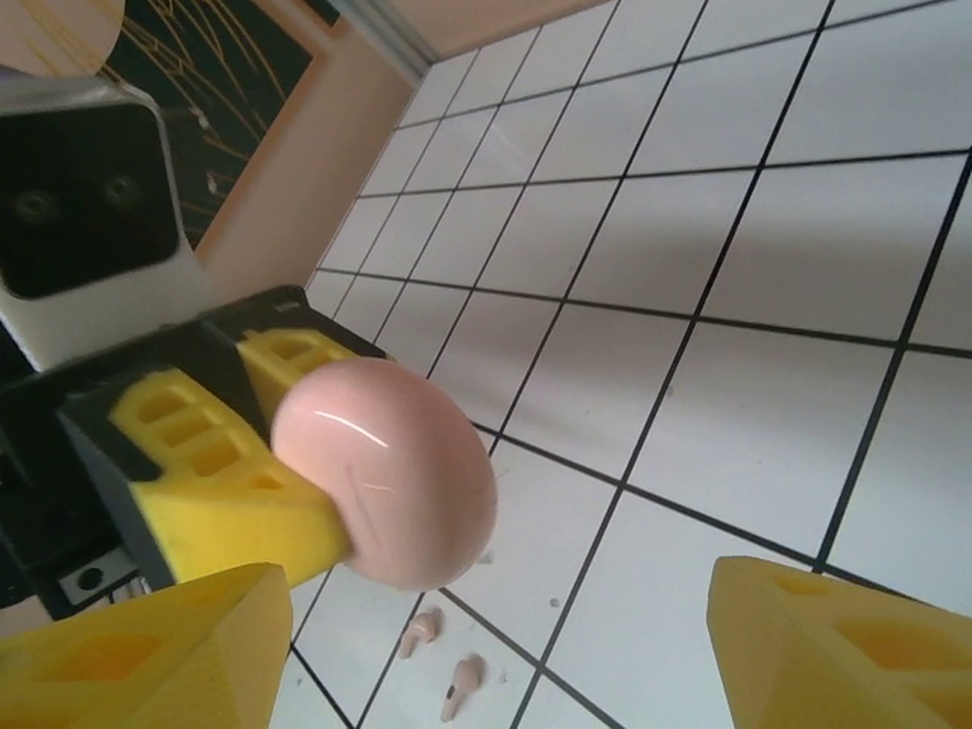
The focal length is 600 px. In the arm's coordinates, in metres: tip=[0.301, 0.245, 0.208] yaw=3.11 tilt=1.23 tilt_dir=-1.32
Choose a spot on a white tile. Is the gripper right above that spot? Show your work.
White tile: pixel (605, 360)
Where the gripper would land: (844, 724)
Gap right in the image ≈ -0.063 m
Gap up in the image ≈ 0.195 m
Image right, in the arm's axes = (cos(yaw), sin(yaw)) = (cos(3.11), sin(3.11)) = (-1.000, 0.032)
Image up, in the arm's axes = (-sin(yaw), cos(yaw)) = (-0.032, -1.000)
Move = gap right × image right + gap up × image up = -0.063 × (-1.000, 0.032) + 0.195 × (-0.032, -1.000) = (0.057, -0.197) m
New position = tip + move = (0.301, 0.245) + (0.057, -0.197) = (0.358, 0.048) m
Distance to move = √(0.057² + (-0.197)²) = 0.205 m
Lined up (within 0.02 m)? 0.205 ≥ 0.02, so no
